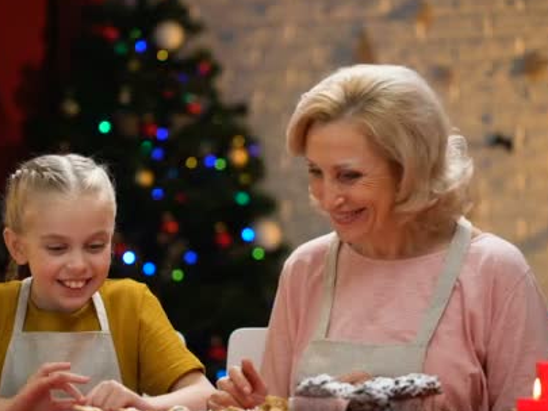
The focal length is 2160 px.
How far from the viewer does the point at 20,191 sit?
3982mm

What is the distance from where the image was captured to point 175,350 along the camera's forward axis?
157 inches

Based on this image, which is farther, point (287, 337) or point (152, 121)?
point (152, 121)

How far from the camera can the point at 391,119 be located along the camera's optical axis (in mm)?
3773

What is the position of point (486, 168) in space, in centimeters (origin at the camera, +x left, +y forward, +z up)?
(-92, 936, 16)

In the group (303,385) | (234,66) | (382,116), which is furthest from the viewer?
(234,66)

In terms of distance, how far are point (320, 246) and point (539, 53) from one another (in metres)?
5.27

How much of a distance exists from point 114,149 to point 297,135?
4.51 metres

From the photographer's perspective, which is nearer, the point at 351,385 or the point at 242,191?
the point at 351,385

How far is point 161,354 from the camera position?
398cm

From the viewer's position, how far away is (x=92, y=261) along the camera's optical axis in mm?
3777

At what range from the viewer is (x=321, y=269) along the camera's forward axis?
4.10 metres

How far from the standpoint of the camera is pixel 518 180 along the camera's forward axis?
9.31 meters

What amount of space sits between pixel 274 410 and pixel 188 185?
5.46 m

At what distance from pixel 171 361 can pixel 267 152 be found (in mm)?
5854

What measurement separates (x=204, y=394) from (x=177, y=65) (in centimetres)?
495

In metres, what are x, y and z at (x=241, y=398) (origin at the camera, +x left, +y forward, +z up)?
(0.05, 3.31, -0.30)

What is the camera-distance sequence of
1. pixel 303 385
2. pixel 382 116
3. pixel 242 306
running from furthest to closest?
1. pixel 242 306
2. pixel 382 116
3. pixel 303 385

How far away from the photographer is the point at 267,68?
389 inches

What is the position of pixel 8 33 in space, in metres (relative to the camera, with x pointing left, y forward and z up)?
(1.04, 8.46, 0.68)

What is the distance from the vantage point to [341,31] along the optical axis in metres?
9.78

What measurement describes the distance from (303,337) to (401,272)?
8.8 inches

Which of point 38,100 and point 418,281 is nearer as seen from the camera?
point 418,281
